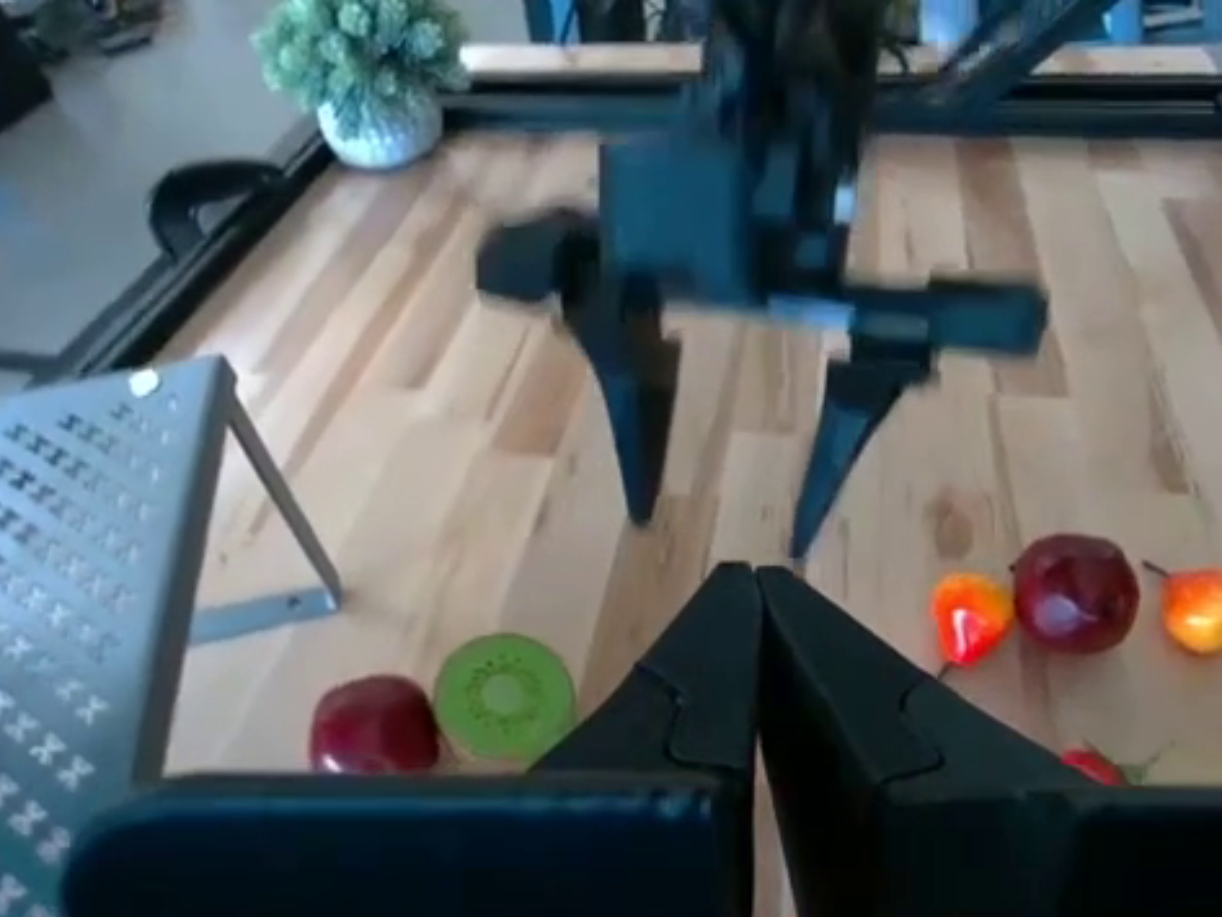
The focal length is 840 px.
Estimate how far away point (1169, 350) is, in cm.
46.4
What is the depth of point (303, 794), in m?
0.04
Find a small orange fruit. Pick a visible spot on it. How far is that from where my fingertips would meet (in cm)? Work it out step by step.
Where the fingertips would meet: at (751, 617), depth ≈ 11.0 cm
Small orange fruit: at (970, 597), depth ≈ 33.3 cm
Ahead = object depth − fingertip depth = 33.3 − 11.0 = 22.3 cm
Right of the fingertips ≈ 10.8 cm
Down from the fingertips ≈ 3.2 cm
Distance = √(ahead² + right² + down²) = √(22.3² + 10.8² + 3.2²) = 25.0 cm
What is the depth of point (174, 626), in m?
0.21
